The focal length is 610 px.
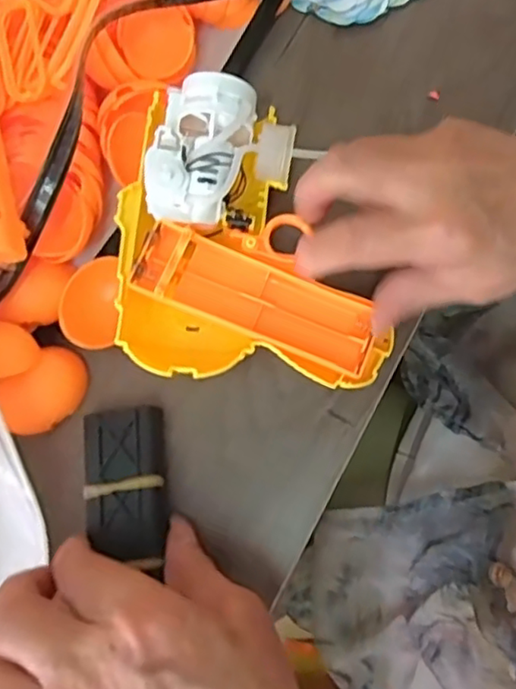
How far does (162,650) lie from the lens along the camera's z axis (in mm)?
224

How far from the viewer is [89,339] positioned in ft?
0.976

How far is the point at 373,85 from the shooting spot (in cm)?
31.1

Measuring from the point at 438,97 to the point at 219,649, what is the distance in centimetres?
27.1

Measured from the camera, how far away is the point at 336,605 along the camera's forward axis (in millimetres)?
391

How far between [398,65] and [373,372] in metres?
0.169

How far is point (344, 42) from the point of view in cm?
31.6

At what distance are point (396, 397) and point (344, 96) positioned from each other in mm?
217

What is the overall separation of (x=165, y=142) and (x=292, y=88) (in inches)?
3.26

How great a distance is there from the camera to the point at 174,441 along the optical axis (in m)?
0.303

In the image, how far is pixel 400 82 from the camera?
1.013ft

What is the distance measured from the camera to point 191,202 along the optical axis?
28.0 cm

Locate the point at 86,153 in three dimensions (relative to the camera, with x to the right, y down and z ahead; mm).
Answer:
(-81, -95, 305)

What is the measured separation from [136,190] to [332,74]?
0.409 ft

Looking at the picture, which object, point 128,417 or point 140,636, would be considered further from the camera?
point 128,417

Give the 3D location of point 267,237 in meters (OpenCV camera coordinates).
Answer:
(0.006, -0.051, 0.281)

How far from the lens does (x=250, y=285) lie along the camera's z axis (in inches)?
11.38

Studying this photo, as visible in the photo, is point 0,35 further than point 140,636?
Yes

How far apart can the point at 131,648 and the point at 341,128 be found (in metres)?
0.250

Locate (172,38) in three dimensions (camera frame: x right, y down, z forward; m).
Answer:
(-0.042, -0.158, 0.308)

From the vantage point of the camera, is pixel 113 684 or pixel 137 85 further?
pixel 137 85
